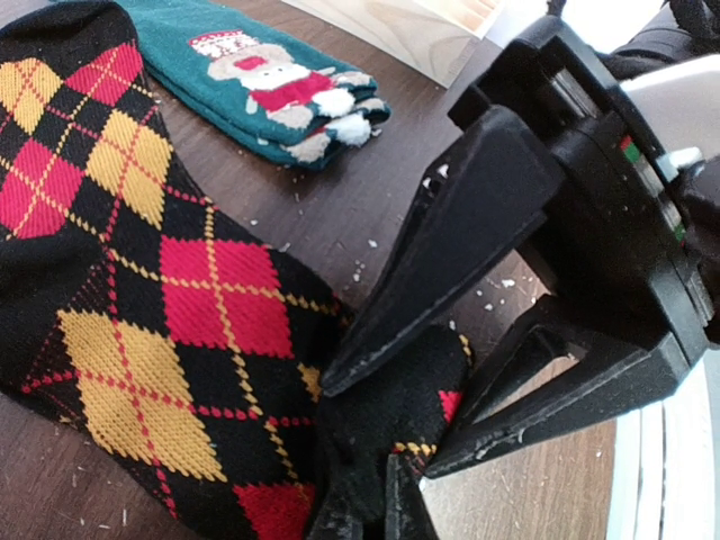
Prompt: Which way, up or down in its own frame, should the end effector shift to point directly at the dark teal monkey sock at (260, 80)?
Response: Up

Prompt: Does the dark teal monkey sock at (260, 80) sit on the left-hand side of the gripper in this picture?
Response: Yes

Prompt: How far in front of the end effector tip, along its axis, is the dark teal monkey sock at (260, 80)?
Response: 12.1 centimetres

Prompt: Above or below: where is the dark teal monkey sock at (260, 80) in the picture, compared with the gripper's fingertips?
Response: Above

